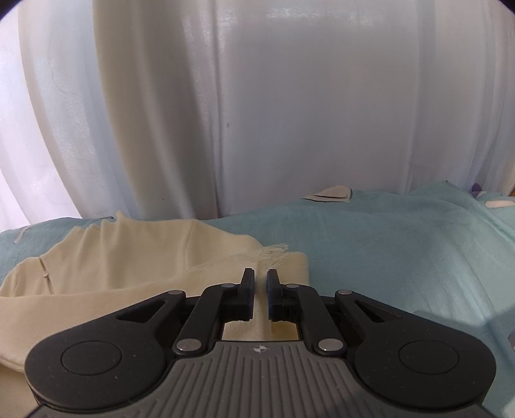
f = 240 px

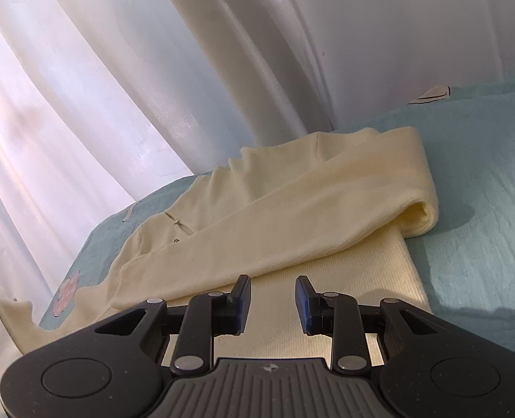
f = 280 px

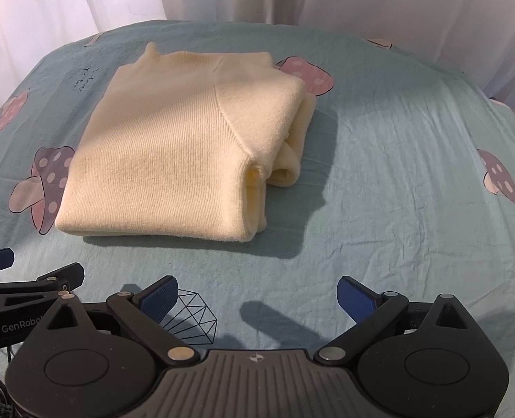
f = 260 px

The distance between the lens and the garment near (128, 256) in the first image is 24.0 cm.
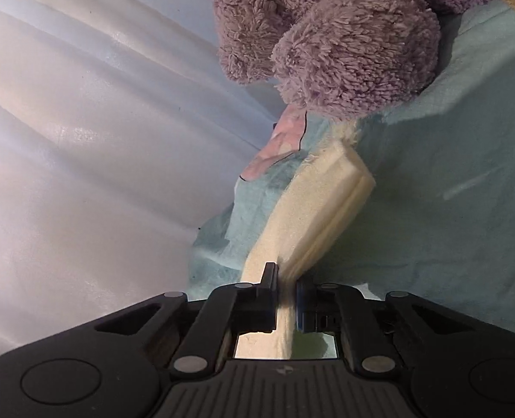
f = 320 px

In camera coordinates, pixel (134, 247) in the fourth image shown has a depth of 43.1 cm.
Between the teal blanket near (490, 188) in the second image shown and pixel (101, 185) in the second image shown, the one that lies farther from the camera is pixel (101, 185) in the second image shown.
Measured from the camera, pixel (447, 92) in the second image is 29.3 cm away.
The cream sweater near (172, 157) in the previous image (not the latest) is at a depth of 19.9 cm.
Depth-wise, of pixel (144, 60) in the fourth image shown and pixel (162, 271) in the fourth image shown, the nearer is pixel (144, 60) in the fourth image shown.
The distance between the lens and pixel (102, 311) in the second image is 33.1 cm.
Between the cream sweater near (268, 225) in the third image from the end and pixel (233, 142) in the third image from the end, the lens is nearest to the cream sweater near (268, 225) in the third image from the end.
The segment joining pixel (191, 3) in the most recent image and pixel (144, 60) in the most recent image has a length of 10.7 cm.
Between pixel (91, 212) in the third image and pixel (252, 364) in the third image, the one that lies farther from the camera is pixel (91, 212) in the third image.
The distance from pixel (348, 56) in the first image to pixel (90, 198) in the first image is 52.3 cm.
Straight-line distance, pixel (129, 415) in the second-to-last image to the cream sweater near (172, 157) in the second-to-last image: 19.2 cm.
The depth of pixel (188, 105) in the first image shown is 31.8 cm.
